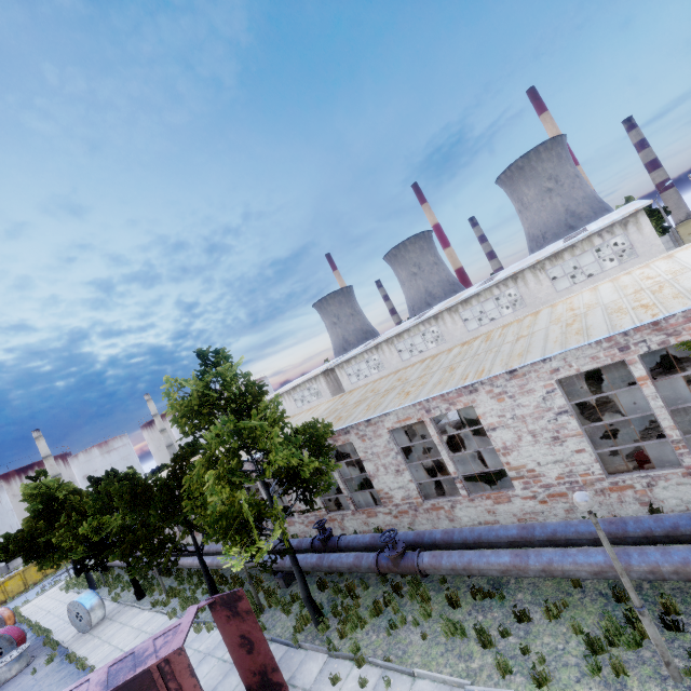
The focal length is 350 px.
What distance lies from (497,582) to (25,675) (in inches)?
1036

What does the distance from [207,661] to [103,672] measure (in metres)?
5.07

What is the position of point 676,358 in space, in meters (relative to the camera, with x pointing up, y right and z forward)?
(-0.69, 16.94, 17.69)

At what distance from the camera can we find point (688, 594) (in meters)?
7.11

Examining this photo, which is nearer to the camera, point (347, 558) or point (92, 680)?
point (92, 680)

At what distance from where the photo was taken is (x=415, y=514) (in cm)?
1404

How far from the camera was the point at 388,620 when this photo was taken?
9.87m

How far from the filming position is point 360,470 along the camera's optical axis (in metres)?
25.1

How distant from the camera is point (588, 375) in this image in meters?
19.7

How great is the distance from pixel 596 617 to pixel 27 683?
26.7 m

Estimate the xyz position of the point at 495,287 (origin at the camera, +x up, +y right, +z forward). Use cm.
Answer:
(519, 1344, 3106)

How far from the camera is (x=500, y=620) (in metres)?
8.56

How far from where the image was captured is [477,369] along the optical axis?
1207cm

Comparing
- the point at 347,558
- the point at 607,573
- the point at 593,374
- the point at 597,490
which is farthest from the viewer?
the point at 593,374

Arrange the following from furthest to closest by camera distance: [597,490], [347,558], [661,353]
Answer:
[661,353]
[347,558]
[597,490]

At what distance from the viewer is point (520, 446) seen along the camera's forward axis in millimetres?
10984

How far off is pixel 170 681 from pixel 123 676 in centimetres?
115

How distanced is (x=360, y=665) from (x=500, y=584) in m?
4.35

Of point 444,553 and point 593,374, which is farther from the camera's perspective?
point 593,374

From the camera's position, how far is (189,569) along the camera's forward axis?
22359 mm

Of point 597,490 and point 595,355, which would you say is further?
point 597,490

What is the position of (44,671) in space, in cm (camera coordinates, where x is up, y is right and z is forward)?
(-1724, -1592, 1830)

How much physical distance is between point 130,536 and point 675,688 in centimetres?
1607
